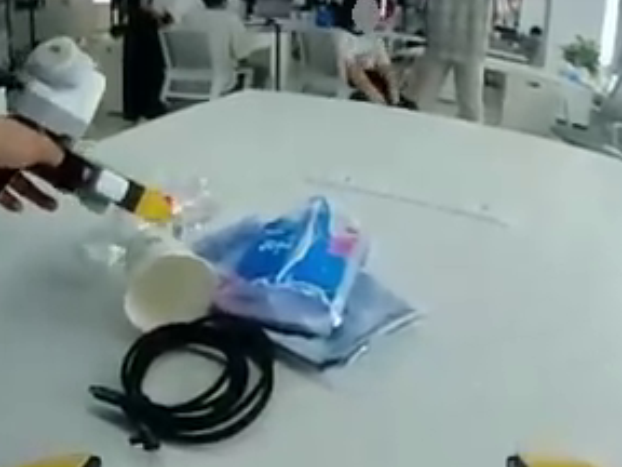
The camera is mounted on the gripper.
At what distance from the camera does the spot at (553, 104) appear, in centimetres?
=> 272.8
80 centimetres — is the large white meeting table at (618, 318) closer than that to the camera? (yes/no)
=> Yes.
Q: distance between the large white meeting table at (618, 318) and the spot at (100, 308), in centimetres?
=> 49.8
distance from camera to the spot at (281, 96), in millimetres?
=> 1247
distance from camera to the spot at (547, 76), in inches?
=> 105.9
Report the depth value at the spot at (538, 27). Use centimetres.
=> 495.4
